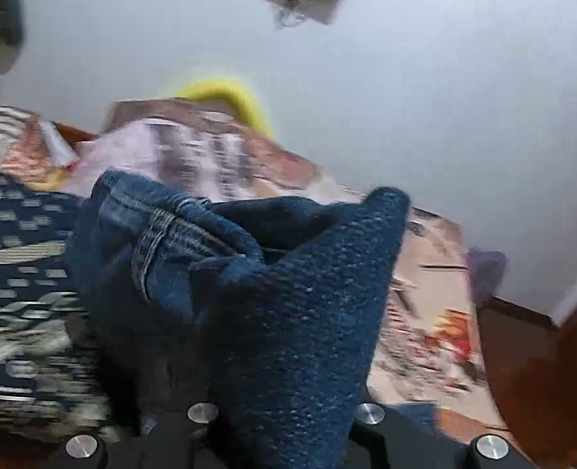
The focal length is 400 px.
Question: Tell me the distance between the camera and the surface at 439,205.
[A] 357cm [B] 240cm [C] 161cm [D] 532cm
Answer: C

Question: Work out how far the surface at 76,393 is from the camera's viewpoint.
[A] 11cm [B] 21cm [C] 40cm [D] 78cm
Answer: B

Question: From where this photo was taken, how far away is the surface at 500,452?
[A] 2cm [B] 3cm [C] 11cm [D] 6cm
Answer: D

Question: When you look at this picture and think about how far things are from the camera, which would you say is nearer, the surface at 390,458 or the surface at 161,273?
[A] the surface at 390,458 [B] the surface at 161,273
Answer: A

Question: I want to know how far the surface at 345,67 is from the camera.
[A] 130cm [B] 66cm
Answer: A

Question: depth of the surface at 100,143
[A] 54cm [B] 79cm
Answer: A

Question: Next, the distance between the surface at 76,393 and the surface at 500,452.
[A] 23cm [B] 189cm [C] 94cm [D] 47cm
Answer: A

